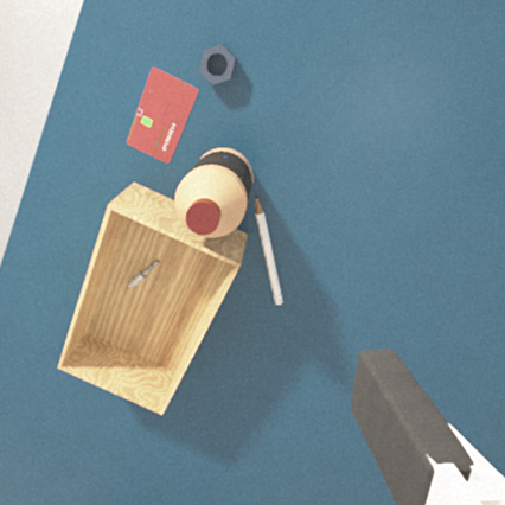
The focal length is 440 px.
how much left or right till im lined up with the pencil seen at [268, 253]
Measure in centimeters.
I'd say 10.0 centimeters right.

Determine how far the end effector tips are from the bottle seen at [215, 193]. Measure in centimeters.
About 30.4 centimeters straight-line.

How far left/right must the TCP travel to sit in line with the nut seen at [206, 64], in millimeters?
It comes to 24 millimeters right.

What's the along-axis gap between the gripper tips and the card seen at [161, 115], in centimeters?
About 42.8 centimeters along the axis.

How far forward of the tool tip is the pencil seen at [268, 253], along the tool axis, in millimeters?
Around 400 millimeters to go.

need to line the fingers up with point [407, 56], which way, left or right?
It's right for point [407, 56].

